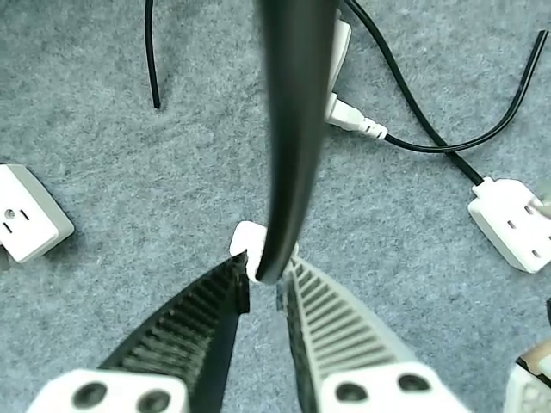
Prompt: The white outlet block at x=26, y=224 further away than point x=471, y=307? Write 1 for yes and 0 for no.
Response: 0

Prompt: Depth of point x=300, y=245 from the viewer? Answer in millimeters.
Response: 232 millimeters

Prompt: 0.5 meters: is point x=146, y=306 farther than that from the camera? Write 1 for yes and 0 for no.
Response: 0

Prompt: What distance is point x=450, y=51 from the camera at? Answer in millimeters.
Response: 215 millimeters

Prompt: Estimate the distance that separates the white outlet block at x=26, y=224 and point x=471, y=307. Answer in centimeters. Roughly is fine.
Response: 26 centimeters

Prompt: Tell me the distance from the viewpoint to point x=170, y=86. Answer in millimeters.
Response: 217 millimeters

